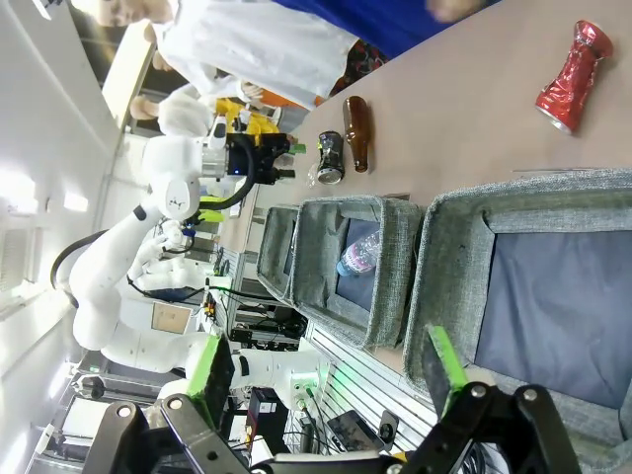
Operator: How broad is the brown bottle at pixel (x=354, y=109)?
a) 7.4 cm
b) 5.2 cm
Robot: b
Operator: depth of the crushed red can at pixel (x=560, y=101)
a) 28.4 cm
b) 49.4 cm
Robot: a
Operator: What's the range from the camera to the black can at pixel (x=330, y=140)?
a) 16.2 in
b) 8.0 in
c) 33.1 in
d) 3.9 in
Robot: c
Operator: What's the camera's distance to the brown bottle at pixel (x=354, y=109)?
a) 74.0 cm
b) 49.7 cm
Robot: a
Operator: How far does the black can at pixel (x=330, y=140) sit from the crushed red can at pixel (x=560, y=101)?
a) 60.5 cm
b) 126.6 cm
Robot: a
